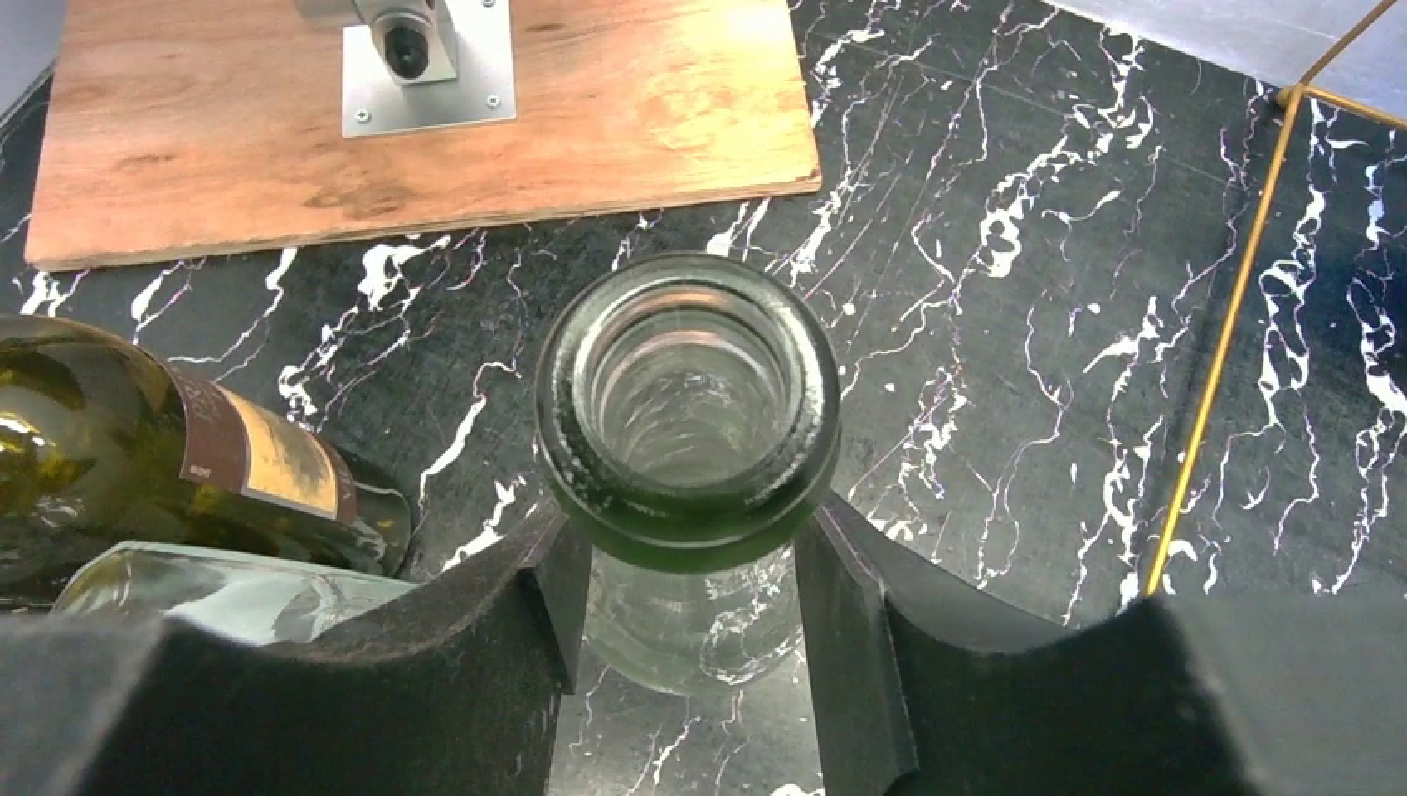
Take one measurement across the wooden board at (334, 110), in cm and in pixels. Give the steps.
True span ≈ 43.8 cm
Edges: (44, 137), (799, 69)
Apparent span = sqrt((799 - 44)^2 + (137 - 69)^2) = 758 px
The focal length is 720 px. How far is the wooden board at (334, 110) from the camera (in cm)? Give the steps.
Depth = focal length * true span / apparent span = 720 * 43.8 / 758 = 41.6 cm
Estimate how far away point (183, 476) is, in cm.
19.3
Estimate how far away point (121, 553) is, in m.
0.166
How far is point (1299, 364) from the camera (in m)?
0.386
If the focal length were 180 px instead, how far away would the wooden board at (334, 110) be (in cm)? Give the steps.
Depth = focal length * true span / apparent span = 180 * 43.8 / 758 = 10.4 cm
